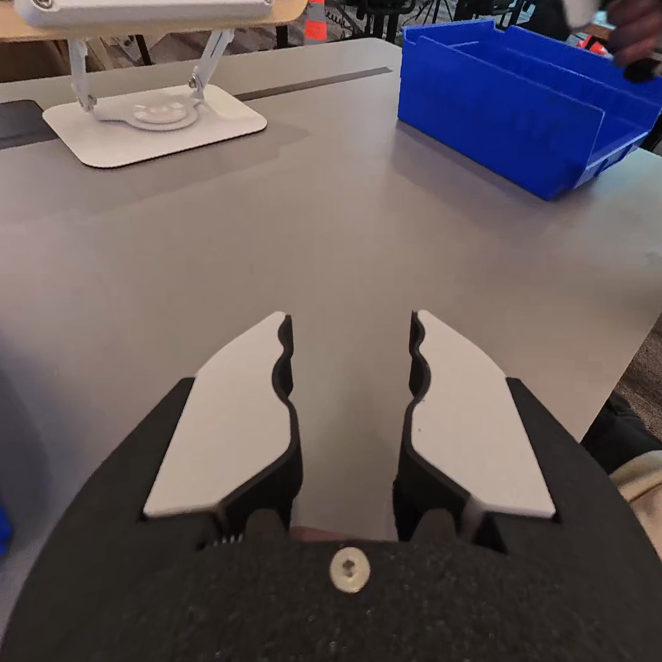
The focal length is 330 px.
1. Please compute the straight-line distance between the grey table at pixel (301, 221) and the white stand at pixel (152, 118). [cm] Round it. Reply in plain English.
Looks like 25 centimeters.
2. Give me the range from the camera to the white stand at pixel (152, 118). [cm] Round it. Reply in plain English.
Close to 43 centimeters.
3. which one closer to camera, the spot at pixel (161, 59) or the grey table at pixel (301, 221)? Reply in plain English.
The grey table at pixel (301, 221), by the look of it.
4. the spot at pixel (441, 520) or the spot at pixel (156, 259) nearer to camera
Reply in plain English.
Looks like the spot at pixel (441, 520).
